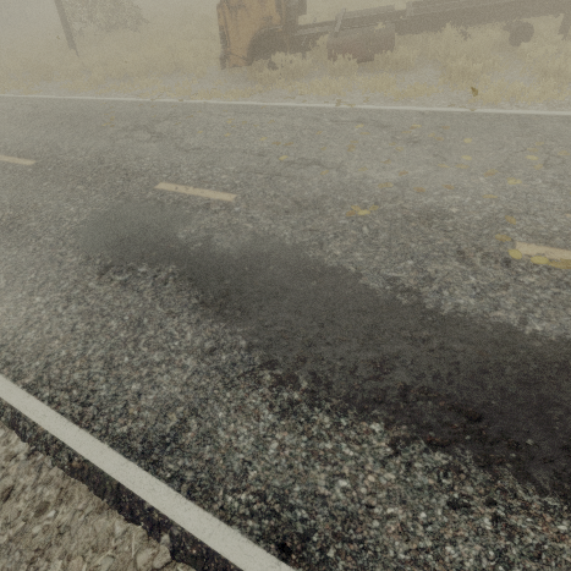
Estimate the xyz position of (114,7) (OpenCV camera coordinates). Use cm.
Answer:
(-732, -1177, 1614)

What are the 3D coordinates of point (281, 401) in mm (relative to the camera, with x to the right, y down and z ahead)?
(-46, 988, 3311)

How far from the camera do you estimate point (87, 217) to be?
19.0 ft

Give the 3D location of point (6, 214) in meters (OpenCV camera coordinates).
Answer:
(-4.74, -1.20, 6.20)

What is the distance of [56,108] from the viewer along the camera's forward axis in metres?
10.3

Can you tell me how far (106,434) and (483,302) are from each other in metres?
3.60

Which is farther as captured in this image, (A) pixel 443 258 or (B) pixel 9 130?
(B) pixel 9 130

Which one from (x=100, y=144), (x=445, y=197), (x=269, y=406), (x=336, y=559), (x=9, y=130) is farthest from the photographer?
(x=9, y=130)

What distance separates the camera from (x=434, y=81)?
8.52 meters

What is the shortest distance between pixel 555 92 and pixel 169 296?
724 cm

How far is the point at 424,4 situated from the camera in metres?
10.3

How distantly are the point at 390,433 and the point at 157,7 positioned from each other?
25.1 metres

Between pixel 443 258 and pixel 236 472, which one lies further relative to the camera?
pixel 443 258

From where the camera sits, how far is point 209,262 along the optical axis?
15.3 feet

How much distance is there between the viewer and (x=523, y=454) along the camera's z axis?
2.86 m

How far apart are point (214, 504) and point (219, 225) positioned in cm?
340

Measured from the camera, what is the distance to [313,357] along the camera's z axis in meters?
3.58

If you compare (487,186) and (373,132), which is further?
(373,132)

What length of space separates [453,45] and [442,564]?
9262 mm

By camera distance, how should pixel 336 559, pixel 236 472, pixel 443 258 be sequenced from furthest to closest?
pixel 443 258
pixel 236 472
pixel 336 559

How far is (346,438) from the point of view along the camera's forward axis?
9.99 feet

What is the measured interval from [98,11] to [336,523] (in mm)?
20569

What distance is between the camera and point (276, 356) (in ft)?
11.9
